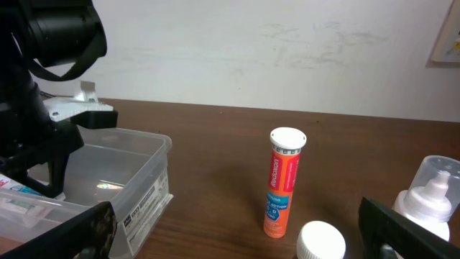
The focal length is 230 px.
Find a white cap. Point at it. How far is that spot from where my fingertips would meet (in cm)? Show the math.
Where the fingertips would meet: at (227, 214), depth: about 9.5 cm
White cap: at (321, 242), depth: about 15.0 cm
Ahead = object depth - fingertip depth = 15.0 - 9.5 = 5.5 cm
Right of the fingertips: about 6.1 cm
Down from the fingertips: about 3.9 cm
Distance = sqrt(ahead^2 + right^2 + down^2) = sqrt(5.5^2 + 6.1^2 + 3.9^2) = 9.1 cm
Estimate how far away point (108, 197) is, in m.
0.34
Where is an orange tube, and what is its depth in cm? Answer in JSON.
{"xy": [284, 183], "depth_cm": 23.7}
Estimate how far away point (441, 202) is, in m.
0.18
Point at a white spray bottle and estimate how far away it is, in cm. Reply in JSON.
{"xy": [431, 196], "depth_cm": 18.1}
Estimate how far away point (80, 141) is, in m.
0.25
